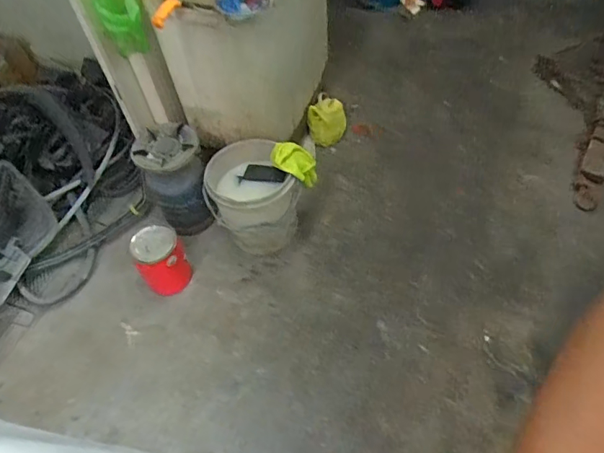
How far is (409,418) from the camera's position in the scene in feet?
4.31

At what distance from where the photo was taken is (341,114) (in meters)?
2.00

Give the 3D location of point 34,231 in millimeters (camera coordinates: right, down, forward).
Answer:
(-967, 17, 1746)

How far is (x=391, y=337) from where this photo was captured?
4.793 ft

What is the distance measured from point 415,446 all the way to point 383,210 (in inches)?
32.83

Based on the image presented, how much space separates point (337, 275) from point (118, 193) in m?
0.87

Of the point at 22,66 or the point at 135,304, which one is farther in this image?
the point at 22,66

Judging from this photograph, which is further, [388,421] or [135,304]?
[135,304]

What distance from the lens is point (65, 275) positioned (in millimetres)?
1652

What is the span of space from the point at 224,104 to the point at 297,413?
1019 millimetres

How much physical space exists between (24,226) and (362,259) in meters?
1.22

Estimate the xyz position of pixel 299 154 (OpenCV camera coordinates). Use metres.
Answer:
(-0.008, -0.223, 1.498)

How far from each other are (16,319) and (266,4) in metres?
1.25

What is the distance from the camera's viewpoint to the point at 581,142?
5.381 feet

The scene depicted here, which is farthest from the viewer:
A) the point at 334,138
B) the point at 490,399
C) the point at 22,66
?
the point at 22,66

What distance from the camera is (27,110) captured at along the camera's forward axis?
1.85 m

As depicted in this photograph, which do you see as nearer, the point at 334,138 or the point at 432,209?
the point at 432,209

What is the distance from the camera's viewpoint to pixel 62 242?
172.6 cm

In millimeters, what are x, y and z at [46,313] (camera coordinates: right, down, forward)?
(-842, 286, 1589)

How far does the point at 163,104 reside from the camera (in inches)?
66.13

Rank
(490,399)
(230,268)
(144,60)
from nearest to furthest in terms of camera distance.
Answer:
(490,399), (144,60), (230,268)

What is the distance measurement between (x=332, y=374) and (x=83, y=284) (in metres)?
0.90

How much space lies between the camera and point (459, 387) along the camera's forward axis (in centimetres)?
134.4
